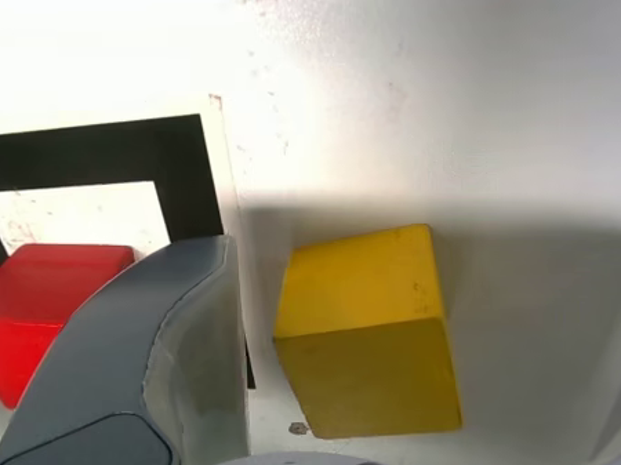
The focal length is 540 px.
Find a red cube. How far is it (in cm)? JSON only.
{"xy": [11, 320], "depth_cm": 15.0}
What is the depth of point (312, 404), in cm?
14.5
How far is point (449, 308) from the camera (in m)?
0.17
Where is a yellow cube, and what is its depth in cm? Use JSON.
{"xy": [362, 344], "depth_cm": 12.8}
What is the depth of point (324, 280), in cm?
14.4
